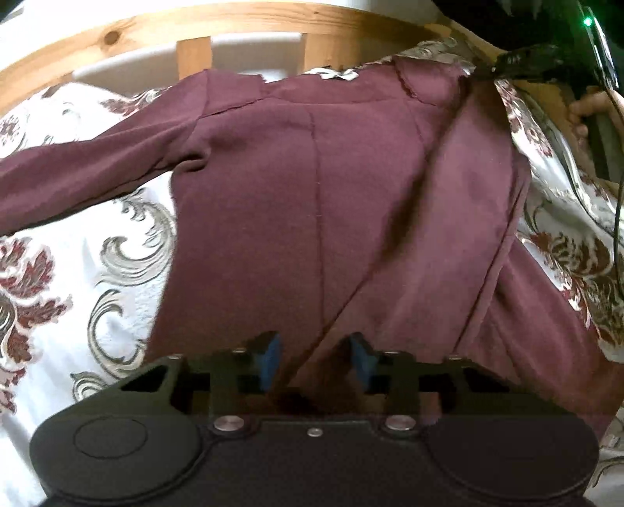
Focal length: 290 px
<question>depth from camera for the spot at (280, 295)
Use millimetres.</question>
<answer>About 175 millimetres.</answer>
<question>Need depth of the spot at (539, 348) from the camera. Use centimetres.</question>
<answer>About 16.0 centimetres.</answer>
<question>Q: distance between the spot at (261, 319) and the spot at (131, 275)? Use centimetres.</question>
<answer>About 9.7 centimetres.</answer>
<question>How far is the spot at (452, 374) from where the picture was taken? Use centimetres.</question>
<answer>About 8.1 centimetres.</answer>
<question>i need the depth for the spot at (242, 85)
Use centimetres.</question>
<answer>About 29.2 centimetres.</answer>
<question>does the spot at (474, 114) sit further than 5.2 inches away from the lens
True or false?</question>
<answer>True.</answer>
